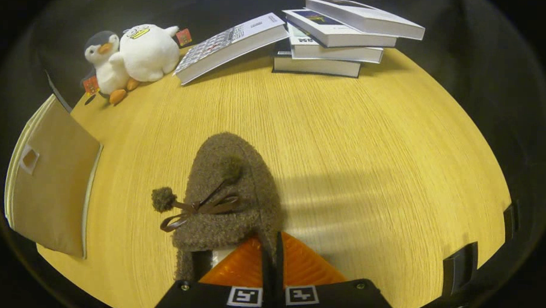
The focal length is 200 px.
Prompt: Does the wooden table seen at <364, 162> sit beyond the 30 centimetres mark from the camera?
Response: No

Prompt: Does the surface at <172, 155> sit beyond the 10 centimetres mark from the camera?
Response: Yes

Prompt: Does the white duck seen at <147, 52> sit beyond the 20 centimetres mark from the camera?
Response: Yes

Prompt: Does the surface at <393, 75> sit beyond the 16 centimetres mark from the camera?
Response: Yes

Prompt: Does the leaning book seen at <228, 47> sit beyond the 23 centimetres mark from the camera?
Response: Yes

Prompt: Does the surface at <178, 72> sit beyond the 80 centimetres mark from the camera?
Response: No

